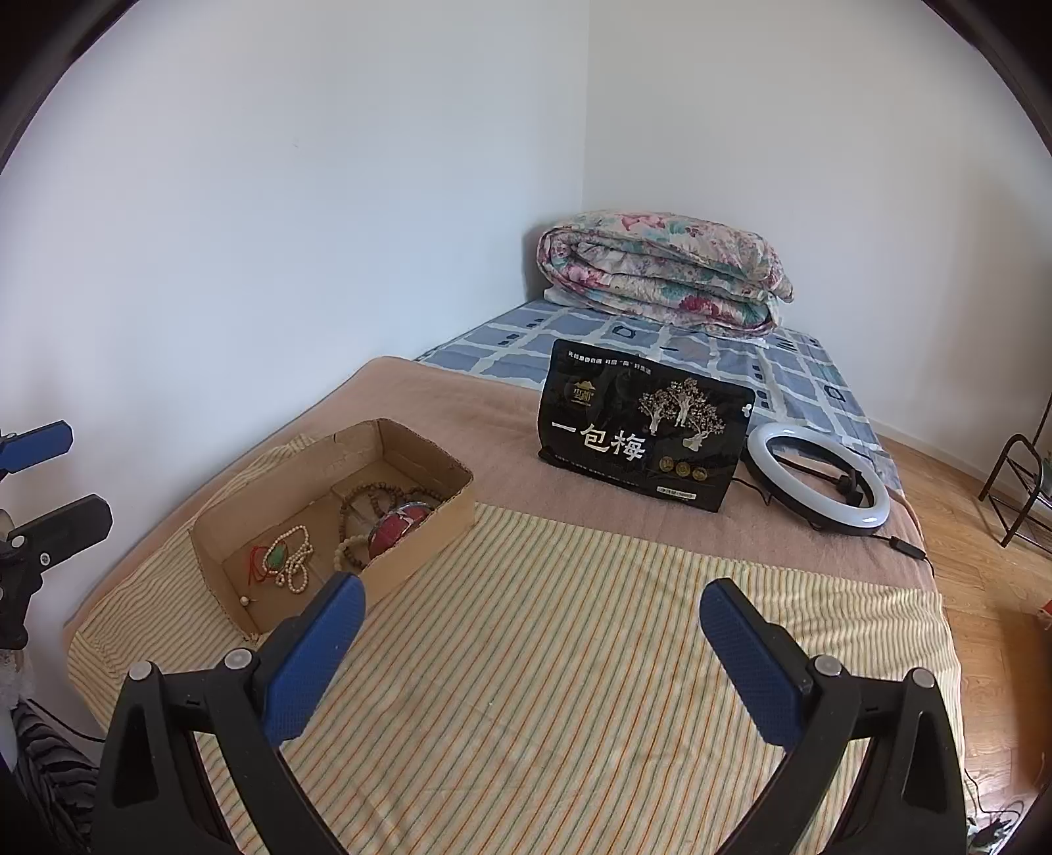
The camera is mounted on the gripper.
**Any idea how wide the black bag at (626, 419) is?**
0.146m

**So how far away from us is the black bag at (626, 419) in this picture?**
0.443m

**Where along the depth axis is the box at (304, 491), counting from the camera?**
0.398m

